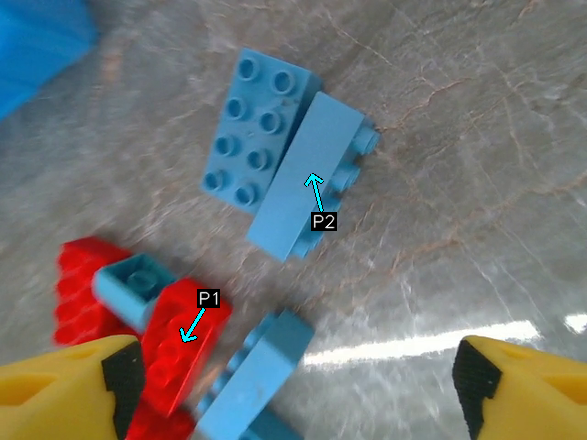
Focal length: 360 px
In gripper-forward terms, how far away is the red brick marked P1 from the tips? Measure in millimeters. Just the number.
63
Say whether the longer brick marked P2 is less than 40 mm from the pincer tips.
nope
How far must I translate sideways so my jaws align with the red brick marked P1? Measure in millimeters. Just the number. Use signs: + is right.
-56
